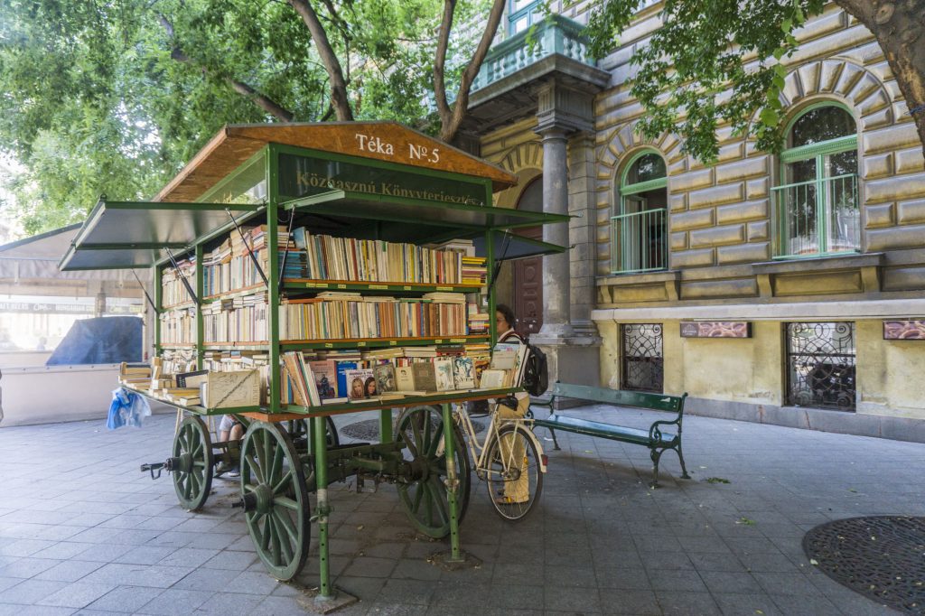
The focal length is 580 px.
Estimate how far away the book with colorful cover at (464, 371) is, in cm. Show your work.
Edges: (462, 356), (465, 389)
Real size ~ 26.6 cm
Size in the image = sqrt((465 - 462)**2 + (389 - 356)**2) = 33 px
Distance = focal length * real size / size in the image = 580 * 26.6 / 33 = 467.5 cm
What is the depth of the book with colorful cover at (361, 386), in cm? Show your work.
Edges: (346, 384), (377, 384)
Real size ~ 22.7 cm
Size in the image = 377 - 346 = 31 px
Distance = focal length * real size / size in the image = 580 * 22.7 / 31 = 424.7 cm
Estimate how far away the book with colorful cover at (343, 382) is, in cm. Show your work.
Edges: (346, 361), (346, 396)
Real size ~ 25.3 cm
Size in the image = 396 - 361 = 35 px
Distance = focal length * real size / size in the image = 580 * 25.3 / 35 = 419.3 cm
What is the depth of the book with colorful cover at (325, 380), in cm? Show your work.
Edges: (321, 360), (331, 399)
Real size ~ 28.0 cm
Size in the image = sqrt((331 - 321)**2 + (399 - 360)**2) = 40 px
Distance = focal length * real size / size in the image = 580 * 28.0 / 40 = 406.0 cm
